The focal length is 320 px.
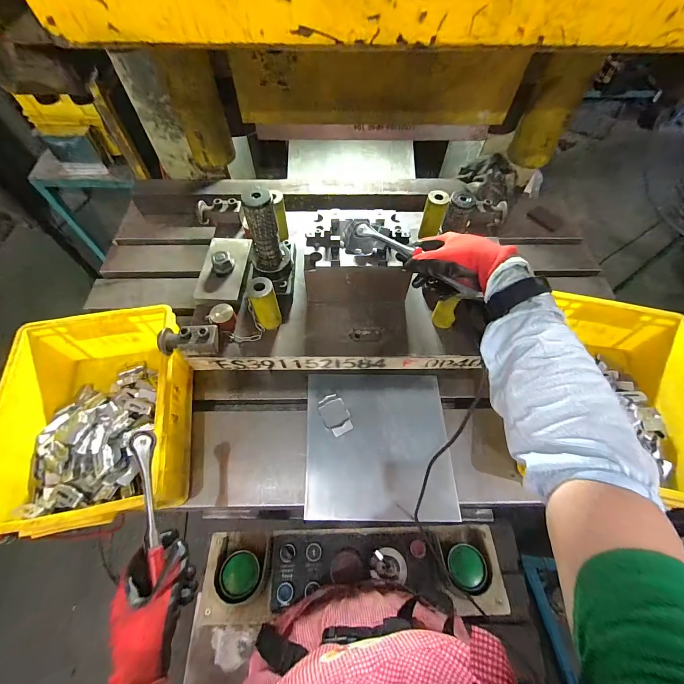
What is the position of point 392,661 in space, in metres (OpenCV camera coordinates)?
(0.039, 0.246, 0.250)

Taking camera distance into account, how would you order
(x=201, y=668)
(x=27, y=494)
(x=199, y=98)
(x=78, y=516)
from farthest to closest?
1. (x=201, y=668)
2. (x=27, y=494)
3. (x=78, y=516)
4. (x=199, y=98)

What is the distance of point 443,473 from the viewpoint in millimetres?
587

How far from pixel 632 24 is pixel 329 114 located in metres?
0.233

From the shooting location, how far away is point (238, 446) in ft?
2.018

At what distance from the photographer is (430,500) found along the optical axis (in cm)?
57.2

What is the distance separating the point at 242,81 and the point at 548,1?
24.8cm

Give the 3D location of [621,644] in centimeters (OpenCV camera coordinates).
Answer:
(16.2, 17.6, 18.9)

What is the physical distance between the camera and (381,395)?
662mm

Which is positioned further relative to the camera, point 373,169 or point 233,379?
point 373,169

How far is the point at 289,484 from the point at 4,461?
0.441 metres

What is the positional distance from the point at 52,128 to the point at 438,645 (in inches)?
64.12

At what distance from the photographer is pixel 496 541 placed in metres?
0.658

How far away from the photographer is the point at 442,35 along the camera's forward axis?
0.109 metres

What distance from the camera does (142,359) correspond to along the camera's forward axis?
68.3 cm

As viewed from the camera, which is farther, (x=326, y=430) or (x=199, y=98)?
(x=326, y=430)

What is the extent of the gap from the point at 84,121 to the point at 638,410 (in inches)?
66.50

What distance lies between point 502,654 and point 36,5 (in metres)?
0.393

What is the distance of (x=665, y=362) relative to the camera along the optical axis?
635 millimetres

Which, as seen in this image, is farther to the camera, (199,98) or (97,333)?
(97,333)

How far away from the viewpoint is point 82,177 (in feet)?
3.746

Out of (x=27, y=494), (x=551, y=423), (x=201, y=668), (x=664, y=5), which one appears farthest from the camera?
(x=201, y=668)

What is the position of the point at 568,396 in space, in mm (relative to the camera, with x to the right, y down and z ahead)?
(206, 50, 296)
